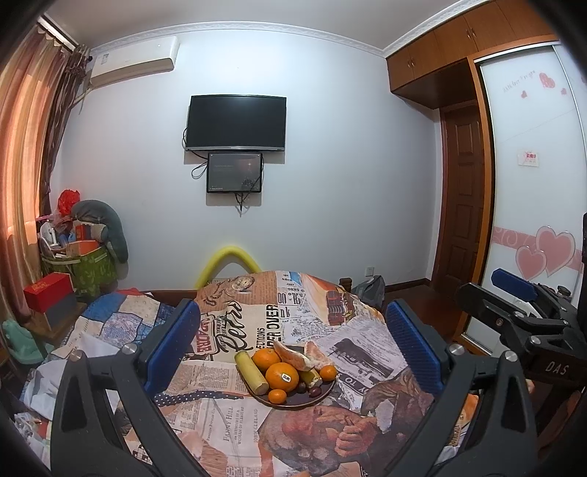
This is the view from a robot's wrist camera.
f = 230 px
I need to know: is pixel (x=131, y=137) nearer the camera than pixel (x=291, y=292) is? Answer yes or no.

no

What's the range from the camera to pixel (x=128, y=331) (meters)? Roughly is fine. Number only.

0.7

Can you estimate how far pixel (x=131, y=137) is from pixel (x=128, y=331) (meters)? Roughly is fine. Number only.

1.4

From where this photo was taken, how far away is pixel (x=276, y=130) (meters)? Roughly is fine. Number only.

1.5

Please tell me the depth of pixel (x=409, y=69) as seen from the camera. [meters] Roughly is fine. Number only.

1.4

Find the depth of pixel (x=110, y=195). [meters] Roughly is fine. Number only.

1.3

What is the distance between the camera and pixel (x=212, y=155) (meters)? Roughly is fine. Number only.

1.4

